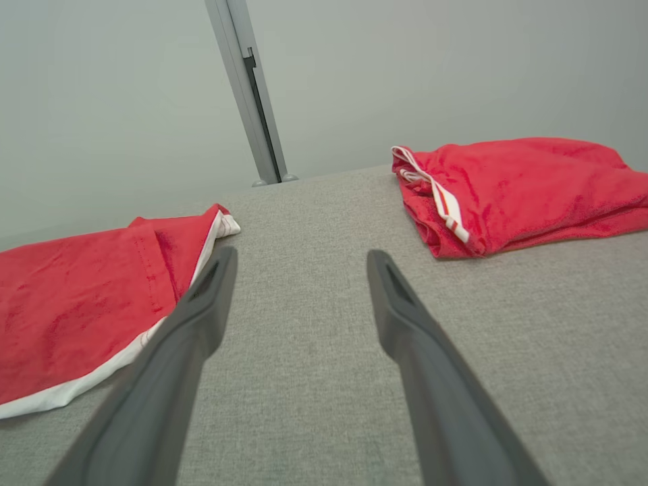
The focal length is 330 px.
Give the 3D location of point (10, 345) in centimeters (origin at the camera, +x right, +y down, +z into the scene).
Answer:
(-21.3, 7.0, 20.8)

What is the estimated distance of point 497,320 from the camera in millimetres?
212

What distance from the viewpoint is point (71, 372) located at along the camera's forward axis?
210 millimetres

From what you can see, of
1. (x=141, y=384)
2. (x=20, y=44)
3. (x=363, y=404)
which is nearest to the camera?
(x=141, y=384)

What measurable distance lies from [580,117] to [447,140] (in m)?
0.25

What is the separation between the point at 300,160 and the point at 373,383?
586mm

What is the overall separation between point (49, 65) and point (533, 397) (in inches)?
33.87

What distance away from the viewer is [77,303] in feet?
0.76

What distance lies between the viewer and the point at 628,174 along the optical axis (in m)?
0.27

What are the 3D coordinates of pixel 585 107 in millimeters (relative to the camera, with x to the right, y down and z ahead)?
(499, -258, 640)

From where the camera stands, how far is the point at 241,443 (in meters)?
0.17

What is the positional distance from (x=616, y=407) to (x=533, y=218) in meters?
0.13

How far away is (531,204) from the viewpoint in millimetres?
262

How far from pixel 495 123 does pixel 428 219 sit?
1.671 ft

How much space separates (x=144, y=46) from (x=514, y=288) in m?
0.69

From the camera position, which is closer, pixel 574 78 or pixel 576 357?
pixel 576 357

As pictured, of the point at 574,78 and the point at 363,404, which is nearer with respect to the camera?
the point at 363,404

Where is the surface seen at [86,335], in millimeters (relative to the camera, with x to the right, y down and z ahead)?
(-167, 65, 222)

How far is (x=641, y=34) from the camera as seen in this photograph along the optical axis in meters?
0.56

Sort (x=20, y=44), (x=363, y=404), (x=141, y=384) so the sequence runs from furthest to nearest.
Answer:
(x=20, y=44)
(x=363, y=404)
(x=141, y=384)

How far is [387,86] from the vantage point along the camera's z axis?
2.041ft

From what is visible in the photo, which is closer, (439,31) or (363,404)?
(363,404)

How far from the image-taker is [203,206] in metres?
0.42
